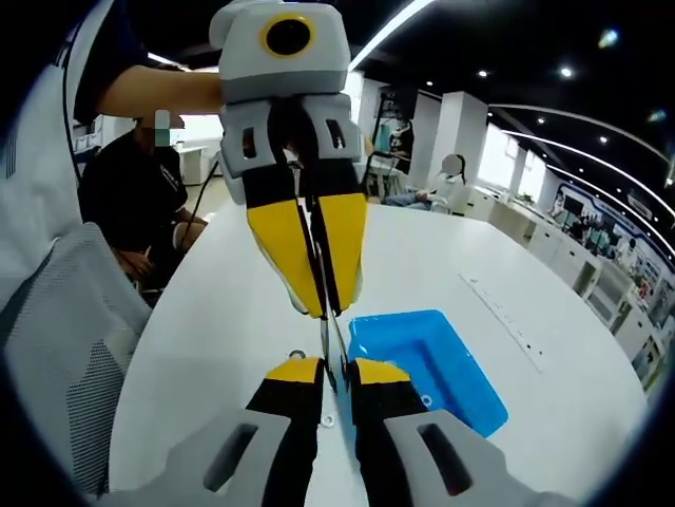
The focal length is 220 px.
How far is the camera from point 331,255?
0.278 ft

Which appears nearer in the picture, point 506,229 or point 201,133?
point 506,229

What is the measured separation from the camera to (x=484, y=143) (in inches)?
132.62

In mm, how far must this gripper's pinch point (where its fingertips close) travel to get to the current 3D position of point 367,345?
129

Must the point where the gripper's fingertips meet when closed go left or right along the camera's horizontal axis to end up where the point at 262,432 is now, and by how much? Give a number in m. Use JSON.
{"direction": "left", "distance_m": 0.025}

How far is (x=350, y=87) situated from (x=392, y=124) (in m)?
2.558

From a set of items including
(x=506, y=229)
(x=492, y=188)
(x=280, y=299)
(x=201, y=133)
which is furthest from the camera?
(x=492, y=188)

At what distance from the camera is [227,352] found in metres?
0.215

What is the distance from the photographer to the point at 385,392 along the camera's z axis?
72 mm

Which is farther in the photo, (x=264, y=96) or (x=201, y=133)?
(x=201, y=133)

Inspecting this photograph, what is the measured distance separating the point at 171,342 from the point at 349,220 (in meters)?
0.263

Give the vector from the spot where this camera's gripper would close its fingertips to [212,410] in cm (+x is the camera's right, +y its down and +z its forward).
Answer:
(-12.5, 8.4, 2.5)

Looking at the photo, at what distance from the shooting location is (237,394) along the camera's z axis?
175 mm

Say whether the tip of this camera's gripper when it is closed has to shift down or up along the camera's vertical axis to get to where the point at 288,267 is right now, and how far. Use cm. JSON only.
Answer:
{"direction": "up", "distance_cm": 5.8}

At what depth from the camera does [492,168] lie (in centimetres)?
388.4

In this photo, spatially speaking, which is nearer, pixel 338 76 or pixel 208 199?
pixel 338 76

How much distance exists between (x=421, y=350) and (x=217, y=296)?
0.292 metres

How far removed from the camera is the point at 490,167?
3872mm

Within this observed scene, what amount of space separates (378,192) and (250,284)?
2217mm

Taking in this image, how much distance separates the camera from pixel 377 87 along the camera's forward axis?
341.1 centimetres

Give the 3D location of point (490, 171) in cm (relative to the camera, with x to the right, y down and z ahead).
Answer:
(344.0, -196.5, 391.6)

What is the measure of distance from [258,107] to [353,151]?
2.56 inches

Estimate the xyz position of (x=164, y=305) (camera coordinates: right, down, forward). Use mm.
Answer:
(-253, 68, 244)

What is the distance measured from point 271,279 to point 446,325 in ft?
0.870

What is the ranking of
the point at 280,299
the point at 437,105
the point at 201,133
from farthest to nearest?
the point at 437,105
the point at 201,133
the point at 280,299

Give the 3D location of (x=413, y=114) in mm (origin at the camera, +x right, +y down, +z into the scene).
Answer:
(606, -1164, 1461)

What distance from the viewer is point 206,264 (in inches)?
13.60
